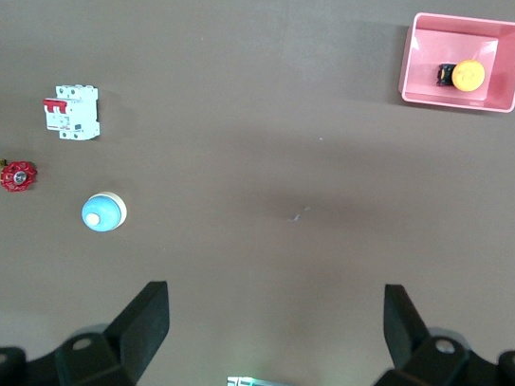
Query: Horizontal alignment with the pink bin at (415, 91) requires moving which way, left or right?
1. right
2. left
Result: 1
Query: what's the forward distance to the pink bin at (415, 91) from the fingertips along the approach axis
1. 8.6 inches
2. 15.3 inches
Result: 2
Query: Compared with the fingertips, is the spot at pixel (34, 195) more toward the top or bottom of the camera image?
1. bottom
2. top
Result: 2
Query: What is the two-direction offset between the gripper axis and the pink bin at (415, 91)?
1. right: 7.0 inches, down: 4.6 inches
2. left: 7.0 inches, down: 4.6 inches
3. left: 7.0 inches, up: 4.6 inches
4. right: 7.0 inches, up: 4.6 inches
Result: 4
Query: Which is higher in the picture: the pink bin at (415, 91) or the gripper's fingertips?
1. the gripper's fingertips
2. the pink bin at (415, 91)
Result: 2
